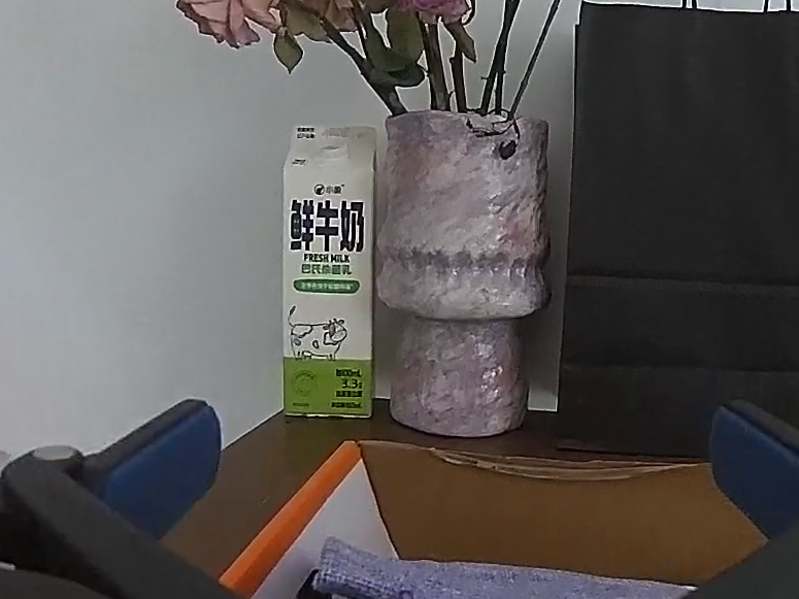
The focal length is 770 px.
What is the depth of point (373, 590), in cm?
17.8
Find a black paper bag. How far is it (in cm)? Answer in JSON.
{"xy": [736, 227], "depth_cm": 51.8}
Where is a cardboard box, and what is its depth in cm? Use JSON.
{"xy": [533, 488], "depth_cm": 32.8}
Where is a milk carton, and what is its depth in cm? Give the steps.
Location: (329, 269)
Endpoints: (282, 270), (372, 272)
Size in pixels = sqrt((372 - 282)^2 + (272 - 270)^2) = 90 px
Real size ≈ 7.1 cm
Distance = focal length * real size / size in pixels = 770 * 7.1 / 90 = 60.7 cm
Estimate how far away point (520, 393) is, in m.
0.59
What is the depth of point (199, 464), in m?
0.13
